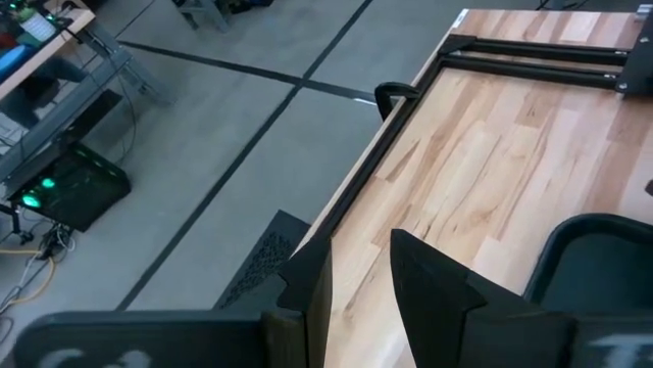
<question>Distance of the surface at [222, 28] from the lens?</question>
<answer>Around 3.08 metres</answer>
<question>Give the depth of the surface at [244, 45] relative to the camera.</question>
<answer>Around 2.94 metres</answer>
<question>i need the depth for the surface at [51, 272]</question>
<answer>Around 2.00 metres</answer>
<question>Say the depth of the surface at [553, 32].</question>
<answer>Around 0.65 metres</answer>
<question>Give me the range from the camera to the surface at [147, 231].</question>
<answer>Around 1.89 metres</answer>
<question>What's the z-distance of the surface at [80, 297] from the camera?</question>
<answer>Around 1.81 metres</answer>
